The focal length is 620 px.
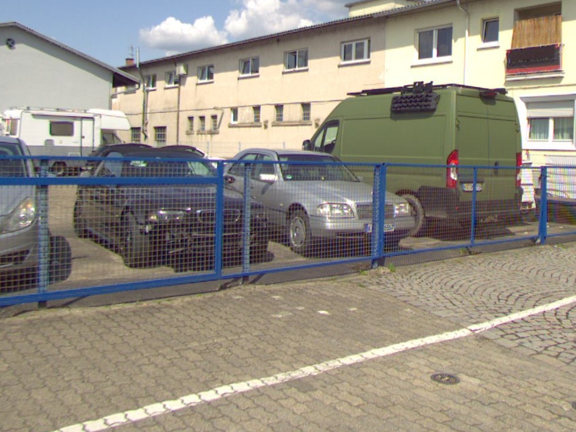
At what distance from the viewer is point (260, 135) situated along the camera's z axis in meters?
33.4

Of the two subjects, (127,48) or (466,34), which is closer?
(466,34)

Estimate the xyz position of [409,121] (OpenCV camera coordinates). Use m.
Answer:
(2.14, -1.59, 10.75)

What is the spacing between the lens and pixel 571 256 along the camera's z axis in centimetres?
886

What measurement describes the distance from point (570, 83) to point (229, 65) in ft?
67.9

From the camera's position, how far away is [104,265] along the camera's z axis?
7.42 m

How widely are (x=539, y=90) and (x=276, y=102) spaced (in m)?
14.9

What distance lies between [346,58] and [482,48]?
9.43 m

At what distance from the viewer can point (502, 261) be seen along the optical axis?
855cm

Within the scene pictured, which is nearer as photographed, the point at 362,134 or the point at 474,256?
the point at 474,256

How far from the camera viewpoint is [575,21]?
19498mm

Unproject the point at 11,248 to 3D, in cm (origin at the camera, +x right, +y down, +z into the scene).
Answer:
(-250, 27, 580)

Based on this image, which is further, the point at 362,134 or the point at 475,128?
the point at 362,134

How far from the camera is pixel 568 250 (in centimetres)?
960

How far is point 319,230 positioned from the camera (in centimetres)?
838

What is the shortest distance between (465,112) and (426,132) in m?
0.70

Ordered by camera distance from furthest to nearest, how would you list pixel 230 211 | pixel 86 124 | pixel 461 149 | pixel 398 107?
pixel 86 124 > pixel 398 107 > pixel 461 149 > pixel 230 211

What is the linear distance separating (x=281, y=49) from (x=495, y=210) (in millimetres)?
24120

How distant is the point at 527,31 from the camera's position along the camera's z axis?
67.5 feet

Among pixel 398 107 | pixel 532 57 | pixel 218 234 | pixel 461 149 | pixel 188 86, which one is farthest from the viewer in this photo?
pixel 188 86

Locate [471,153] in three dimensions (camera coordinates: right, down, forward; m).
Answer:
(3.07, -1.00, 10.26)

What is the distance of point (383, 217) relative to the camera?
766 cm

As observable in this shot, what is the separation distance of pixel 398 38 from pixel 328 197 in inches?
754
